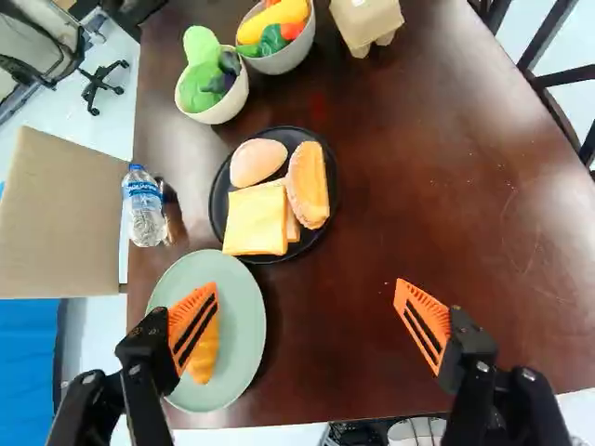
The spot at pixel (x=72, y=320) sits 1601 millimeters from the camera.
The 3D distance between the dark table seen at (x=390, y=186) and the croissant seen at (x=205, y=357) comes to 388 millimeters.
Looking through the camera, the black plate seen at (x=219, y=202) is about 428 millimeters away.
